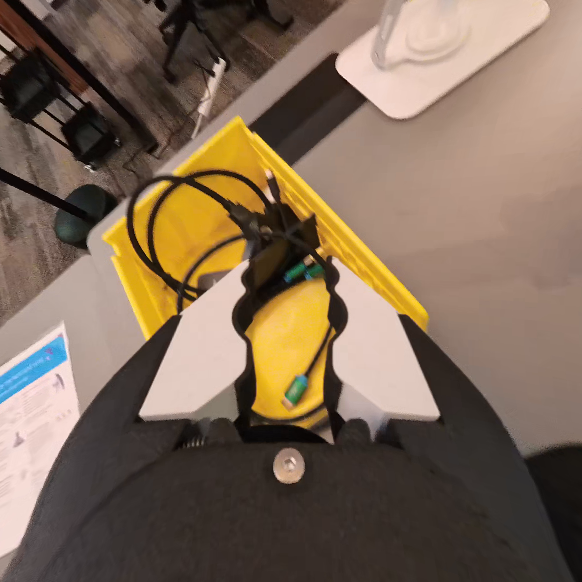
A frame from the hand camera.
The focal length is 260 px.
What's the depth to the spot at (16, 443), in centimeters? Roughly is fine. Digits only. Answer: 41
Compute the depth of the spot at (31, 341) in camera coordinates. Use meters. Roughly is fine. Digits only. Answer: 0.46
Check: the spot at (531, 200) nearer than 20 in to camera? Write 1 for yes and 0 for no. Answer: 1
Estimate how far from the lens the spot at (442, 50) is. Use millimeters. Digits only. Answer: 336
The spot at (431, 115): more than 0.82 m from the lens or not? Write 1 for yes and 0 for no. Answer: 0
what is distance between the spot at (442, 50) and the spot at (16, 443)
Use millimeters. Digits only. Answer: 858
